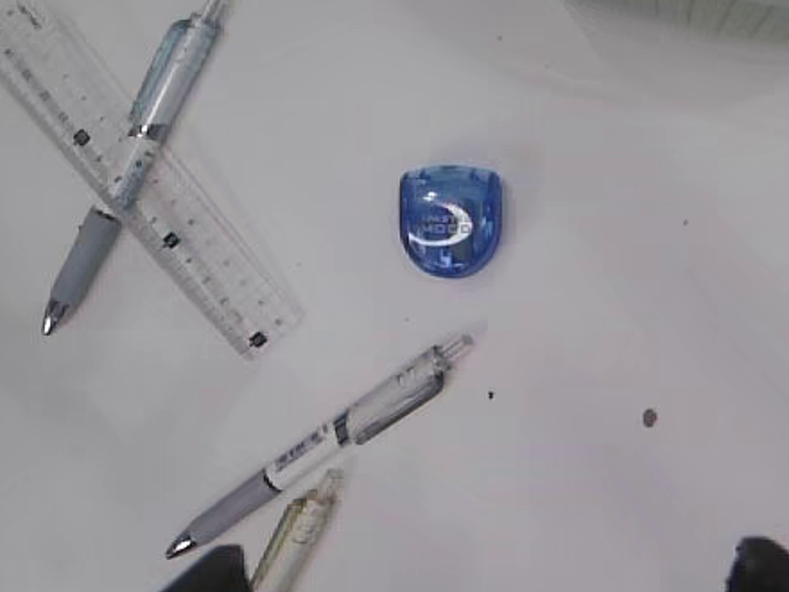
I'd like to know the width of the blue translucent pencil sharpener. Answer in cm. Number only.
3.6
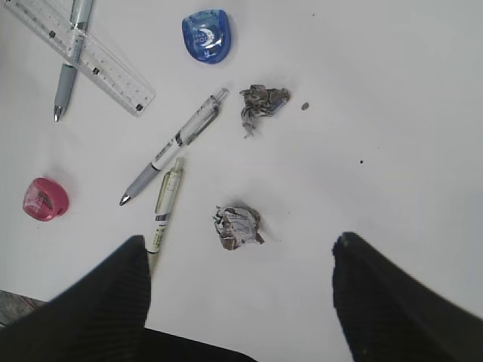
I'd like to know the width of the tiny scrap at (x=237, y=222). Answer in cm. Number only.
3.8
